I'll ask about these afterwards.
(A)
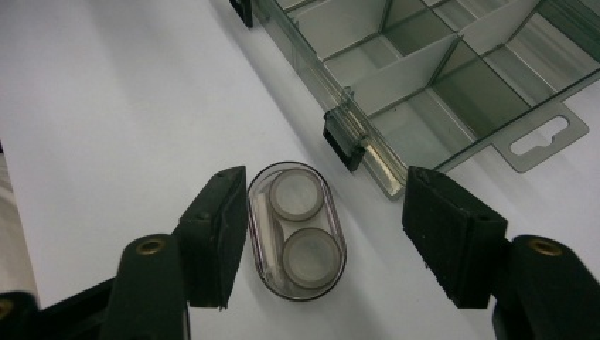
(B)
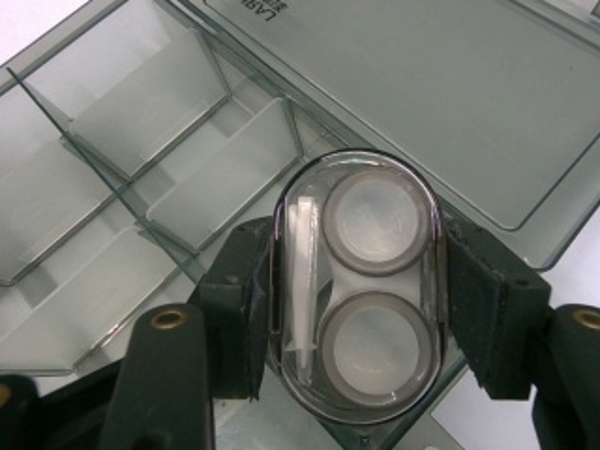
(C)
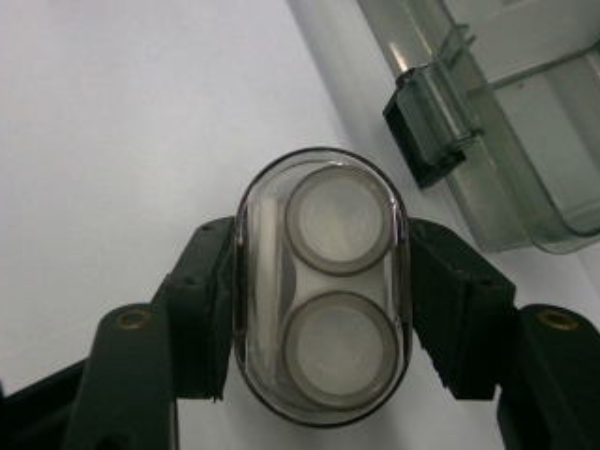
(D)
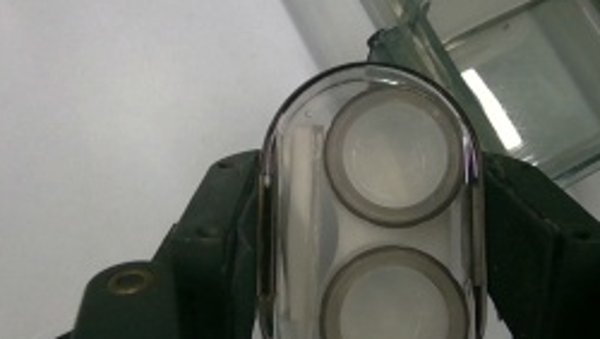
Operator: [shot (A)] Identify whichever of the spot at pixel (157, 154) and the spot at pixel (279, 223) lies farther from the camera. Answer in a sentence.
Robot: The spot at pixel (157, 154) is further away.
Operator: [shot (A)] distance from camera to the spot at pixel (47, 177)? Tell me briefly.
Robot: About 16.8 cm from the camera.
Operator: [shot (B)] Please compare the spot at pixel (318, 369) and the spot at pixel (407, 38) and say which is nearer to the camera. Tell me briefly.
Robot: The spot at pixel (318, 369), by the look of it.
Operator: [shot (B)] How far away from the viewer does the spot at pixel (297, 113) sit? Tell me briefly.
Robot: 14.8 cm, roughly.
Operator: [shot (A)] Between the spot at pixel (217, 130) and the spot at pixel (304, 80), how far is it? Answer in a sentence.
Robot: It's about 5.8 cm.
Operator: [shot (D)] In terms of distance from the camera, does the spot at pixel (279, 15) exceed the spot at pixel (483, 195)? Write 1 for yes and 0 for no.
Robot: 1
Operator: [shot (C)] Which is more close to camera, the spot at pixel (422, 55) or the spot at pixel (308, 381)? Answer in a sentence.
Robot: The spot at pixel (308, 381) sits closer.
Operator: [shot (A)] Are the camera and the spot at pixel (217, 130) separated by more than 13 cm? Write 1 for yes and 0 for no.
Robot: 1
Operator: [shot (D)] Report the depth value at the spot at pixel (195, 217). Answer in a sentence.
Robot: Its depth is about 7.4 cm.
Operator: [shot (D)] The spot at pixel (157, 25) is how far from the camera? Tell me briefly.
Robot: About 16.2 cm.
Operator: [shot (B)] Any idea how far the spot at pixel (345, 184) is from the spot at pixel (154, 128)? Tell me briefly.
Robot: Around 12.1 cm.
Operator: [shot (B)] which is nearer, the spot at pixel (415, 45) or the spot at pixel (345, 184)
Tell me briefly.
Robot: The spot at pixel (345, 184), it seems.
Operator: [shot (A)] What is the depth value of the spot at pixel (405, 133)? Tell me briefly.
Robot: About 17.3 cm.
